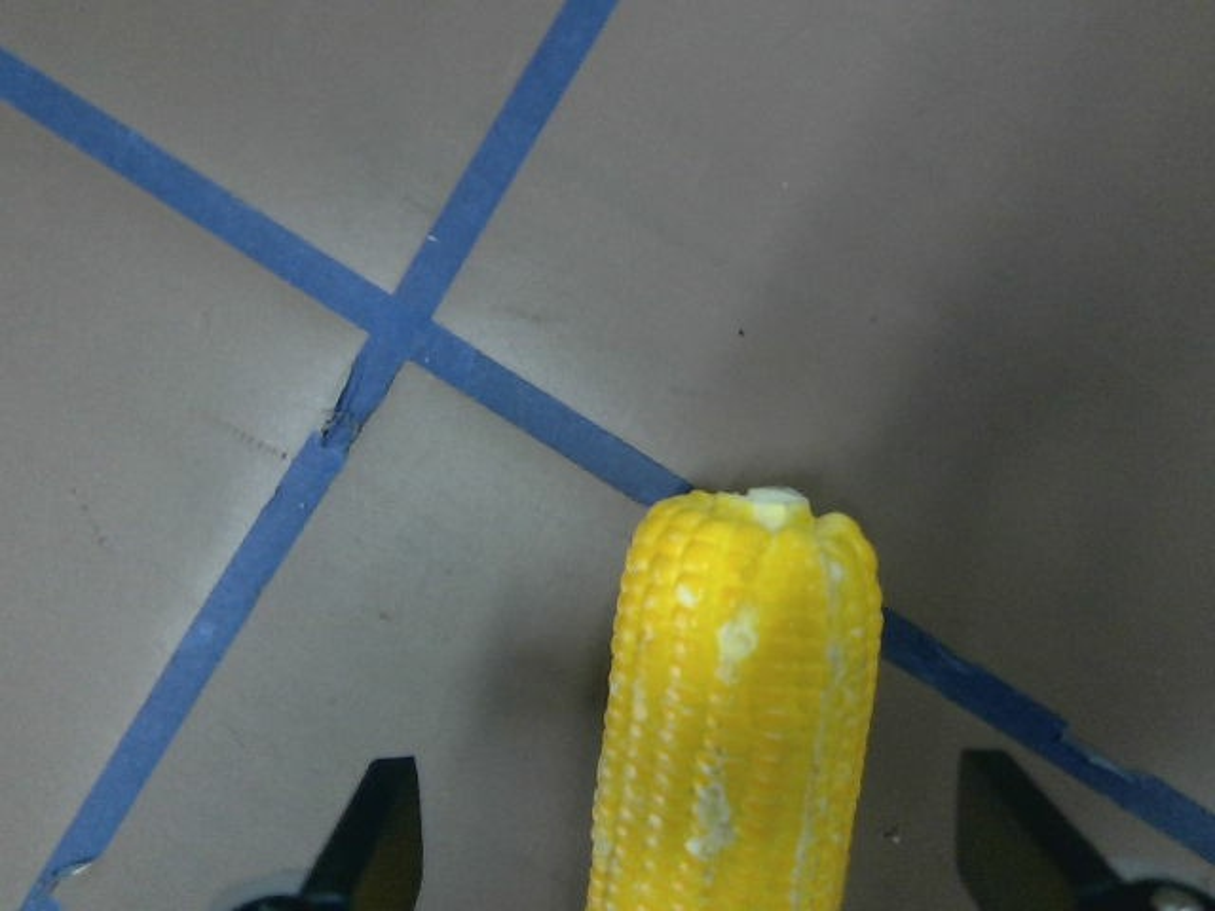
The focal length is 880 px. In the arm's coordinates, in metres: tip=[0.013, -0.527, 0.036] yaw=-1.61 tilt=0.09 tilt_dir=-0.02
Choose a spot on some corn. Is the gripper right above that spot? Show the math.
Corn: at (748, 612)
Spot straight below the gripper: (681, 774)
Gap right in the picture: about 0.012 m
Gap up in the picture: about 0.030 m
Picture right, in the arm's axes = (cos(yaw), sin(yaw)) = (cos(-1.61), sin(-1.61)) = (-0.039, -0.999)
Picture up, in the arm's axes = (-sin(yaw), cos(yaw)) = (0.999, -0.039)
Move = gap right * picture right + gap up * picture up = 0.012 * (-0.039, -0.999) + 0.030 * (0.999, -0.039) = (0.030, -0.013) m
Goal = tip + move = (0.013, -0.527) + (0.030, -0.013) = (0.043, -0.540) m
Length of the move = sqrt(0.030^2 + (-0.013)^2) = 0.033 m
Lined up (within 0.02 m)? 0.033 >= 0.02, so no
